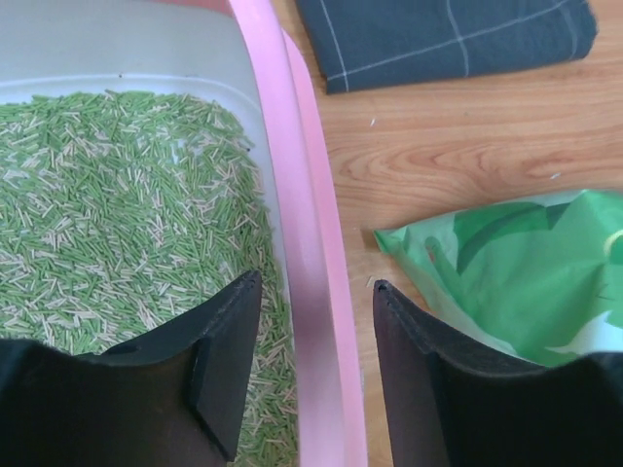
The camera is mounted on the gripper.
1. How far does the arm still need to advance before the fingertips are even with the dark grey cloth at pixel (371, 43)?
211 millimetres or so.
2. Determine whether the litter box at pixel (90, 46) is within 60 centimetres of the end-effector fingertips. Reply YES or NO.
YES
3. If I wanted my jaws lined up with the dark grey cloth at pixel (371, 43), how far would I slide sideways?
It comes to 36 millimetres right.
